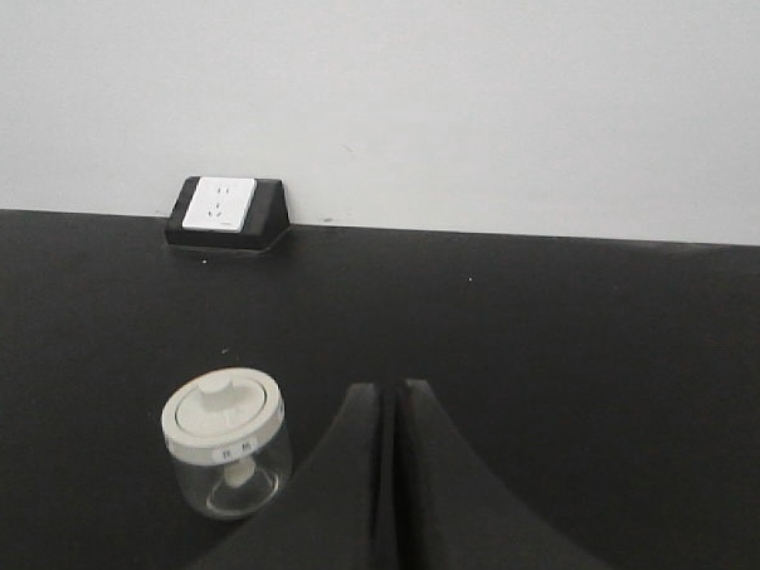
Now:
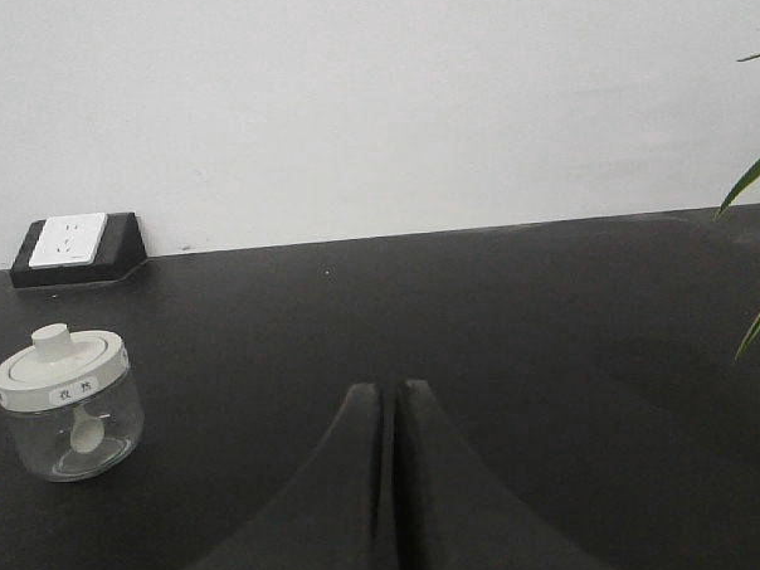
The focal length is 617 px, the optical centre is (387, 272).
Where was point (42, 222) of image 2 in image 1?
[195, 179]
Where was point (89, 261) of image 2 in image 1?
[238, 229]
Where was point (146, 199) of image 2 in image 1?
[293, 167]
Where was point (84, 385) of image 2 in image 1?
[245, 445]
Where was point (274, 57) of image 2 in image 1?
[443, 33]
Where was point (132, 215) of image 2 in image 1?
[279, 184]
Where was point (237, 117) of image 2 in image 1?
[394, 95]
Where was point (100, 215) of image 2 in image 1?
[249, 181]
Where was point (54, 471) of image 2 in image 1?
[209, 504]
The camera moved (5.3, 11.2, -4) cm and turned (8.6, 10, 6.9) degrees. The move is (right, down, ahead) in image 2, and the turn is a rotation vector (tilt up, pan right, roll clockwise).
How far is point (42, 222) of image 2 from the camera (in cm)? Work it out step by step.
Match in image 1: (195, 179)
Lens distortion: small
Corrected for the turn = (195, 179) rotated by (-8.6, -10, -6.9) degrees = (66, 301)
Shift in y = 301 - 222 = 79 px
Pixels from centre = 301 - 272 = 29 px
Depth = (focal length * move down - pixels from centre * move ahead) / shift = (617 * 11.2 - 29 * (-4)) / 79 = (6910.4 - (-116)) / 79 = 7026.4 / 79 = 88.9 cm
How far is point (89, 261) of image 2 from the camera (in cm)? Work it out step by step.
Match in image 1: (238, 229)
Lens distortion: small
Corrected for the turn = (238, 229) rotated by (-8.6, -10, -6.9) degrees = (118, 348)
Shift in y = 348 - 261 = 87 px
Pixels from centre = 348 - 272 = 76 px
Depth = (focal length * move down - pixels from centre * move ahead) / shift = (617 * 11.2 - 76 * (-4)) / 87 = (6910.4 - (-304)) / 87 = 7214.4 / 87 = 82.9 cm
